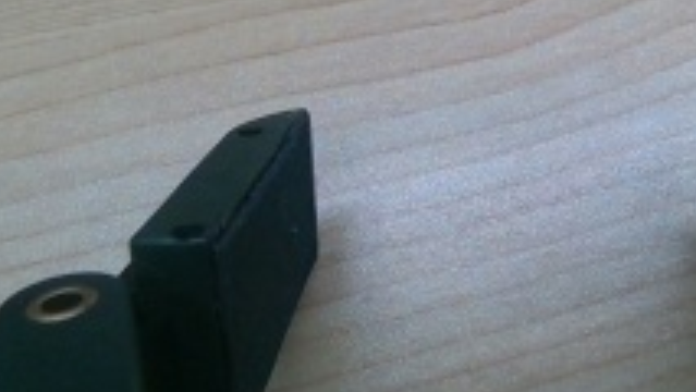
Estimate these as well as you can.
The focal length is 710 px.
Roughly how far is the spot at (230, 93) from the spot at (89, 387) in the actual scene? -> approx 7.1 cm
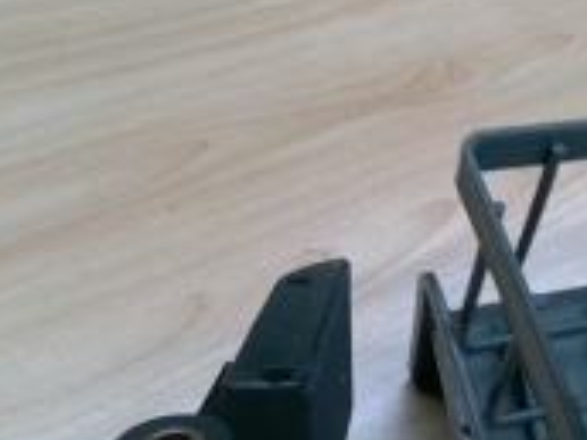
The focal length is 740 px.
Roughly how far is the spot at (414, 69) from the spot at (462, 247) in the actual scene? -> approx 8.8 cm
